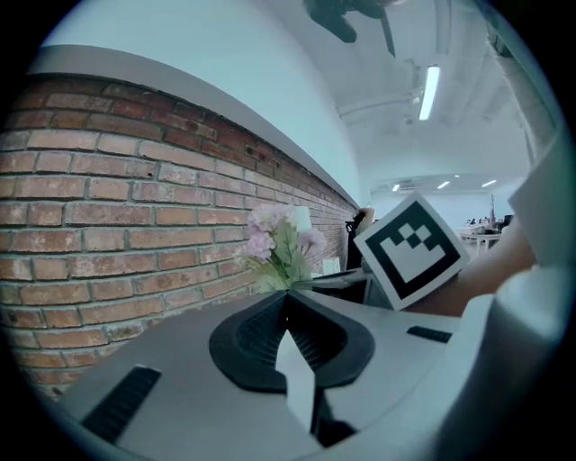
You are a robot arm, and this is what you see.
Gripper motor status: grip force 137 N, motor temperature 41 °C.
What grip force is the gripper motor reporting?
The reported grip force is 137 N.
I need the depth offset of the point at x=282, y=194 relative to the flowers seen at x=283, y=244, please.
I'd say 0.505 metres.
Depth estimate for the point at x=211, y=229, please.
About 0.389 metres.
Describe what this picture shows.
A fisheye view from a gripper shows its grey body and black fingertips in front of some pale pink flowers beside a brick wall, with a black-and-white square marker on the right and a bright white room behind.
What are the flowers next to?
The brick wall
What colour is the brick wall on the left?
The brick wall is mostly reddish-brown.
